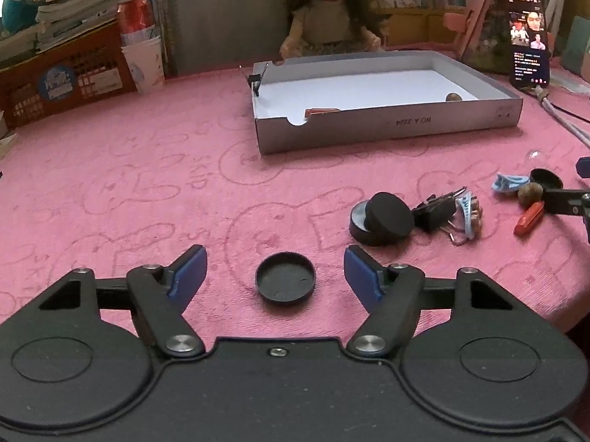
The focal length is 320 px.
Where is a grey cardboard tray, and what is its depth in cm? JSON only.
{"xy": [386, 126], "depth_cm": 28.4}
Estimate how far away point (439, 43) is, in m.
0.61
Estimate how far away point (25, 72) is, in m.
0.51
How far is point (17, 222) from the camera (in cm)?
24.7
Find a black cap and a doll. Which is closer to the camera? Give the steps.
Black cap: at (284, 277), depth ~ 17.3 cm
Doll: at (333, 15), depth ~ 51.9 cm
Comparison: 17.3 < 51.9
Closer: black cap
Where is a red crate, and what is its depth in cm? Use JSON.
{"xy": [61, 84], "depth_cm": 55.3}
